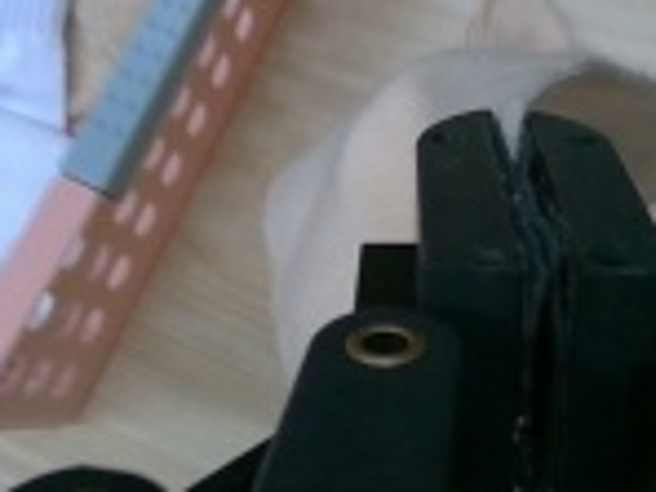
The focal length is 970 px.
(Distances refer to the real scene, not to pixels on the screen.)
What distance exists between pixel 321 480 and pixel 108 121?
0.496 ft

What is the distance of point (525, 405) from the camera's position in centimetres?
8.7

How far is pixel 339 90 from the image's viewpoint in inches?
11.10

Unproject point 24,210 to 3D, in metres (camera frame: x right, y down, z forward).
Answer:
(-0.084, -0.011, 0.279)

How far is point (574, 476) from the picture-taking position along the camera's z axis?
8.1cm

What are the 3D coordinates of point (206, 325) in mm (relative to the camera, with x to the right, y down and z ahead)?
(-33, 21, 275)

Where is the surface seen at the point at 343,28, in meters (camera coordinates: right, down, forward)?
(0.005, -0.065, 0.286)

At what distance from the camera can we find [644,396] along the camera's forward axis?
7.7cm

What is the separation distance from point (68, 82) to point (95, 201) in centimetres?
10.0

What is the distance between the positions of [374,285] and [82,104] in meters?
0.212

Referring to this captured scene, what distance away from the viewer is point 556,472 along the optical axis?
8.2cm

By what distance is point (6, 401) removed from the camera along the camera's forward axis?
230 mm

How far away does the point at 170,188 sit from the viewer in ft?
0.869

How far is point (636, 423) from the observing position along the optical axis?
79 millimetres

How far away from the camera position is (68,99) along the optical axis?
0.934ft
